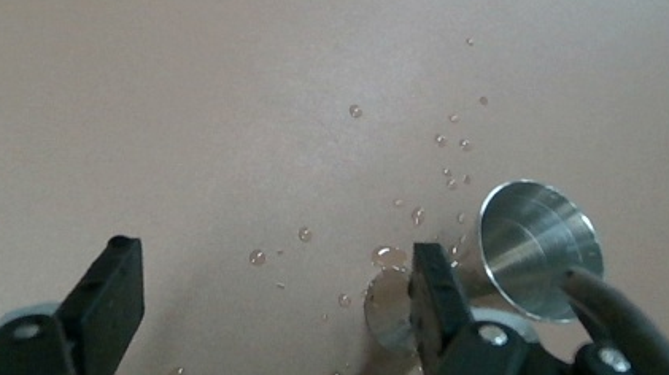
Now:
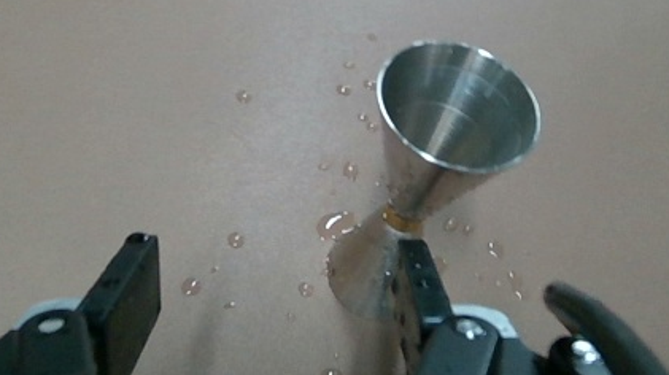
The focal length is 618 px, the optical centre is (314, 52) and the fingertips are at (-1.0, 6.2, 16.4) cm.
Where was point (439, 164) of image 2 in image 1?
[494, 283]
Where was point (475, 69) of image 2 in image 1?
[569, 222]
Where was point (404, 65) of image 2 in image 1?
[512, 191]
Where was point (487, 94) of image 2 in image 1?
[568, 249]
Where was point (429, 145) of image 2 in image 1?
[497, 259]
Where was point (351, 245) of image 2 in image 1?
[397, 283]
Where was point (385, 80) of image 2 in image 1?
[491, 201]
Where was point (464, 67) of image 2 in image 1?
[560, 214]
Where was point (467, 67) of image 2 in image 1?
[563, 216]
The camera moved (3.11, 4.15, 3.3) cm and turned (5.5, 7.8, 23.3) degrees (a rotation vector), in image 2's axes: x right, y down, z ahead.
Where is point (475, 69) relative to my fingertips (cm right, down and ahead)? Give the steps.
Same point in image 1: (569, 222)
Lens distortion: small
With the camera's turn undone = (569, 222) rotated by (-5.5, -7.8, -23.3) degrees = (538, 179)
Parallax in y = 179 − 69 = 110 px
Pixels from centre = 179 − 52 = 127 px
Depth = (focal length × move down − pixels from centre × move ahead) ÷ parallax = (618 × 4.15 − 127 × 3.3) ÷ 110 = (2564.7 − 419.1) ÷ 110 = 2145.6 ÷ 110 = 19.5 cm
Right of the camera = (x − centre x) × depth ÷ focal length = (475 − 314) × 19.5 ÷ 618 = 5.1 cm
Down from the camera = (y − centre y) × depth ÷ focal length = (69 − 52) × 19.5 ÷ 618 = 0.5 cm
From the fingertips = (right, down, depth) − fingertips = (5.1, 0.5, 19.5) − (-1.0, 6.2, 16.4) = (6.1, -5.7, 3.1) cm
Between the fingers? no
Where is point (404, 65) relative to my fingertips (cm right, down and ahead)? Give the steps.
Same point in image 1: (512, 191)
Lens distortion: small
With the camera's turn undone = (512, 191) rotated by (-5.5, -7.8, -23.3) degrees = (477, 174)
Parallax in y = 174 − 65 = 109 px
Pixels from centre = 174 − 52 = 122 px
Depth = (focal length × move down − pixels from centre × move ahead) ÷ parallax = (618 × 4.15 − 122 × 3.3) ÷ 109 = (2564.7 − 402.6) ÷ 109 = 2162.1 ÷ 109 = 19.8 cm
Right of the camera = (x − centre x) × depth ÷ focal length = (404 − 314) × 19.8 ÷ 618 = 2.9 cm
Down from the camera = (y − centre y) × depth ÷ focal length = (65 − 52) × 19.8 ÷ 618 = 0.4 cm
From the fingertips = (right, down, depth) − fingertips = (2.9, 0.4, 19.8) − (-1.0, 6.2, 16.4) = (3.9, -5.8, 3.4) cm
Between the fingers? no
